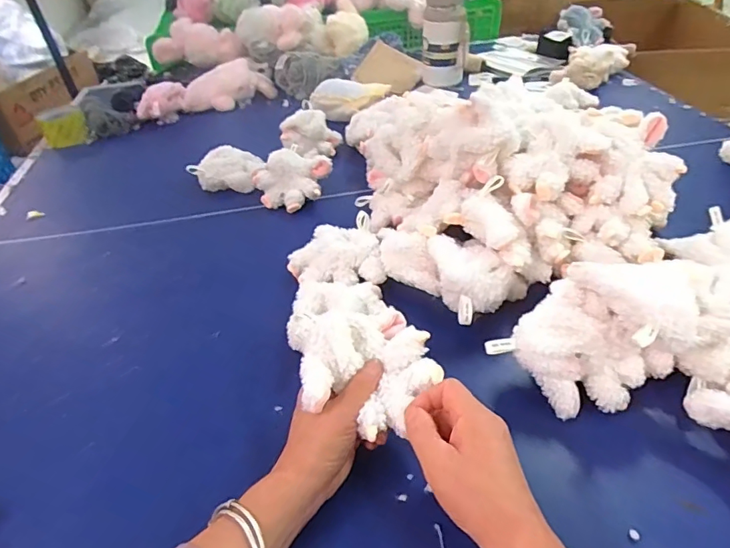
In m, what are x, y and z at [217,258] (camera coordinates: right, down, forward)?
(-0.212, -0.022, 0.698)

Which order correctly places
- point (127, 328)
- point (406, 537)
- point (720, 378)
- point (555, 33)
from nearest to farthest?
point (406, 537)
point (720, 378)
point (127, 328)
point (555, 33)

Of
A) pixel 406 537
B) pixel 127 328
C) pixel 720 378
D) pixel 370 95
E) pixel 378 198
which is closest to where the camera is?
pixel 406 537

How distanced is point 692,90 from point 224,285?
4.520 ft

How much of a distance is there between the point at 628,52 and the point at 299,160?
0.885 metres

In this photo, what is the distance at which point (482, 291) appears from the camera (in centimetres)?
52.5

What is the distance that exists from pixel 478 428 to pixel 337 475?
0.133m

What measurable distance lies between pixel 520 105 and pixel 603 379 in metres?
0.382

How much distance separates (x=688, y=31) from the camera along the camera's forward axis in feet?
5.776

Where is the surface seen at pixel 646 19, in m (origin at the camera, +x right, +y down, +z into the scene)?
(1.045, -0.946, 1.802)

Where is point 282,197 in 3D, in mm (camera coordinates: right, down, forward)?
(-132, -122, 774)

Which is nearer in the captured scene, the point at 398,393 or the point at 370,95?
the point at 398,393

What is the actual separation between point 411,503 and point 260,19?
1.166 metres

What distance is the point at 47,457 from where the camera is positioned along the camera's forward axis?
474mm

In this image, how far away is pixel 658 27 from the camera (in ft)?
5.935

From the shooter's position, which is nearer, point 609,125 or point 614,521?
point 614,521

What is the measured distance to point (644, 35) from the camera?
1832 millimetres

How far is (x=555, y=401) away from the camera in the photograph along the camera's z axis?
1.503 feet

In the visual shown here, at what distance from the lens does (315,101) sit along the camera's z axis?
1006 millimetres

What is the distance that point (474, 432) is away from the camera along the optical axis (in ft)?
1.141

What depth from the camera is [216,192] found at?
85.3cm

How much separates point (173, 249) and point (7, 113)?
199.9 cm

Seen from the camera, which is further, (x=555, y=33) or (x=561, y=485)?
(x=555, y=33)
